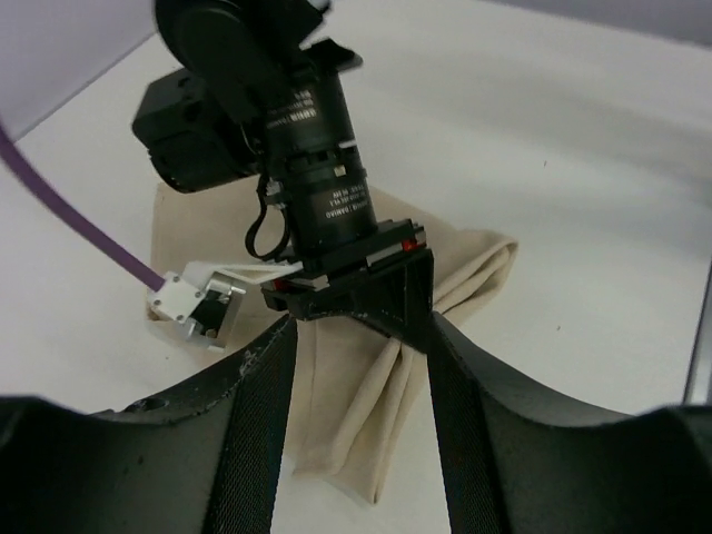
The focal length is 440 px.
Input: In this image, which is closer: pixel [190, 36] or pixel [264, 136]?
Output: pixel [190, 36]
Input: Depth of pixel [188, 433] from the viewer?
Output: roughly 6.0cm
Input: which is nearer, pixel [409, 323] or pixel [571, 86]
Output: pixel [409, 323]
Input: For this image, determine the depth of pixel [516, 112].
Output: roughly 44.8cm
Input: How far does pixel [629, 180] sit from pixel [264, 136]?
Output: roughly 33.5cm
